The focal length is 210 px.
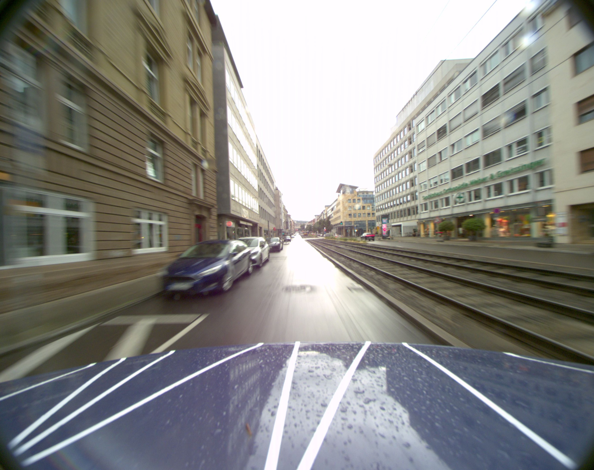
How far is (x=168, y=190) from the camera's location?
983cm

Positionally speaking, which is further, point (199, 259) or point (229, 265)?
point (199, 259)

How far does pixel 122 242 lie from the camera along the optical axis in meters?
7.24

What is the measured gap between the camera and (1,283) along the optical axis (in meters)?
4.25

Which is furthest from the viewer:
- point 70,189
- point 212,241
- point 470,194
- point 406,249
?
point 470,194

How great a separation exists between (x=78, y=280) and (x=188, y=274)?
324cm

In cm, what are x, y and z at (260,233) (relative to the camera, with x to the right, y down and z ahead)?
(-592, -62, 3270)

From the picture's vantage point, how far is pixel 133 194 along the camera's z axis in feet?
25.5

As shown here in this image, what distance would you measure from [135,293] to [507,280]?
11.6 m

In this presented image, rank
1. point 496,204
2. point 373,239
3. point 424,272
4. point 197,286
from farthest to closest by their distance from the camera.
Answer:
point 373,239 → point 496,204 → point 424,272 → point 197,286

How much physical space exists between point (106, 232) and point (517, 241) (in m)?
29.0

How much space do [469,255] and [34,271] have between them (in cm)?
1937

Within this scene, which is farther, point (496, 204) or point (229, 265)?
point (496, 204)

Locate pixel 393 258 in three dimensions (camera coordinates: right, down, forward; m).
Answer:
(5.92, 1.30, 12.92)

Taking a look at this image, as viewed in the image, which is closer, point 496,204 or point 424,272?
point 424,272

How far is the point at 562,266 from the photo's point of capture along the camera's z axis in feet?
28.6

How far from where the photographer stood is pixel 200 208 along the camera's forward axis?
498 inches

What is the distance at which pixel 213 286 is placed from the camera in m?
5.33

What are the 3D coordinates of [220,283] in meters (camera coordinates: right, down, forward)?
(-2.05, 1.21, 5.52)

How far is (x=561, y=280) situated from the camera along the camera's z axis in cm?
591

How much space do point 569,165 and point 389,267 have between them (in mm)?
15891

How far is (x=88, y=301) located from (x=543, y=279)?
42.8ft

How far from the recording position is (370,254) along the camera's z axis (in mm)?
15859
